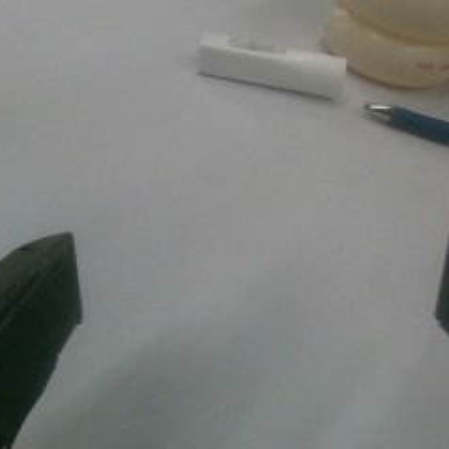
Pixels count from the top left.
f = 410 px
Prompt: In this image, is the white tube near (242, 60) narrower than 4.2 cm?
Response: Yep.

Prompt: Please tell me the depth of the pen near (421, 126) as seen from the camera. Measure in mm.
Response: 239 mm.

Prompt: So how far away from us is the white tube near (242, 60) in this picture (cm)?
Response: 24.2 cm.

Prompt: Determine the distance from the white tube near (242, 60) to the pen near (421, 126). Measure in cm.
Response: 11.3 cm.

